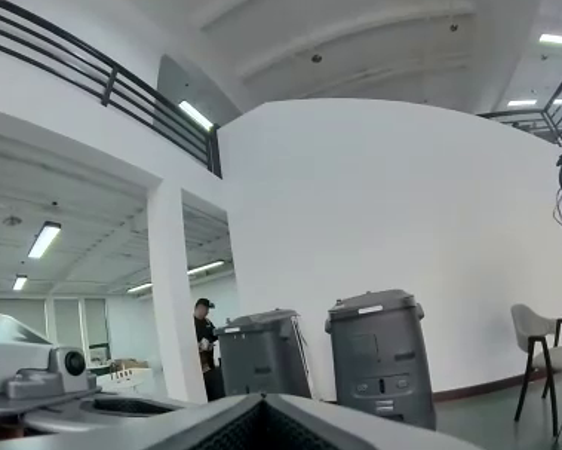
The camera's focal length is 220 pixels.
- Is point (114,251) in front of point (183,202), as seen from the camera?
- No
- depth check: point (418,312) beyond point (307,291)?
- No
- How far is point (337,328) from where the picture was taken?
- Depth: 1.19 m.
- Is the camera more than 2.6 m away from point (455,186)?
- No
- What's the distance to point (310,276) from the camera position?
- Somewhere near 2.04 m.
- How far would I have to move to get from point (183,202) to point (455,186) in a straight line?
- I get 2.57 m.
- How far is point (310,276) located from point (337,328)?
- ~0.86 m
